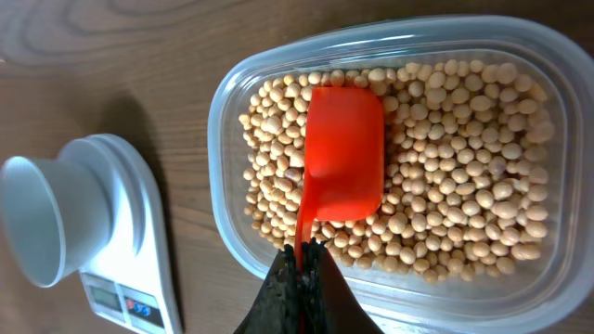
Prompt: Need the farther of the surface at (169, 302) and the surface at (206, 48) from the camera.
Response: surface at (169, 302)

Prompt: How much deeper does the surface at (189, 102) sit in the image than the surface at (434, 217) in cm? Just the number.
Response: 13.5

Prompt: Check if the surface at (211, 46) is closer to camera than the surface at (452, 76).
Response: No

